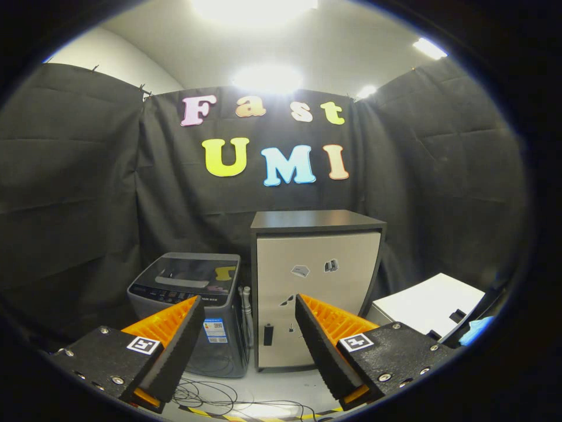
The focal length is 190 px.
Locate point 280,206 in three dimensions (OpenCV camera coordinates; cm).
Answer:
(-0.5, -3.8, 127.4)

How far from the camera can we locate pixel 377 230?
1.653 feet

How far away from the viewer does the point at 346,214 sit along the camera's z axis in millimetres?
664

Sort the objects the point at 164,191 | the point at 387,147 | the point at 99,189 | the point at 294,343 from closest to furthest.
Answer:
the point at 294,343 < the point at 99,189 < the point at 164,191 < the point at 387,147

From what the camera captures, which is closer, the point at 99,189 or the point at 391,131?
the point at 99,189

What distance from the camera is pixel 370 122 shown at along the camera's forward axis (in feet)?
4.239

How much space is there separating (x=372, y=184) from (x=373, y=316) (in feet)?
3.545

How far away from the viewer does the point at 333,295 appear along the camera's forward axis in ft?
1.681

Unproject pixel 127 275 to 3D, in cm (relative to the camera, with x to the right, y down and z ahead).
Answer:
(-86.3, 42.2, 77.9)

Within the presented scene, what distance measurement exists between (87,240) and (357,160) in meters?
1.826

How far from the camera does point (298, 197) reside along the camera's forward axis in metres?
1.289

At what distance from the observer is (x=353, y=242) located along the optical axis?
1.620 feet

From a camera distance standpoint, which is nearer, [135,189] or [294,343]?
[294,343]

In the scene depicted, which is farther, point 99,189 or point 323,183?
point 323,183

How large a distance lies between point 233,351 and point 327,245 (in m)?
0.535

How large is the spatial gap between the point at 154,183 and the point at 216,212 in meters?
0.464

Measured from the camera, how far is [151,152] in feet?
3.222

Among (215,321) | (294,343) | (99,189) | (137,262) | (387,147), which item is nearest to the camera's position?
(215,321)

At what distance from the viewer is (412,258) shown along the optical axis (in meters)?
0.959

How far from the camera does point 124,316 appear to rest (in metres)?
0.680

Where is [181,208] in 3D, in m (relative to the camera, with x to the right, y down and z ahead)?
(-0.628, -0.024, 1.106)

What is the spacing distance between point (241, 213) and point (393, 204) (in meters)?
1.024

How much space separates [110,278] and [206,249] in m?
0.661
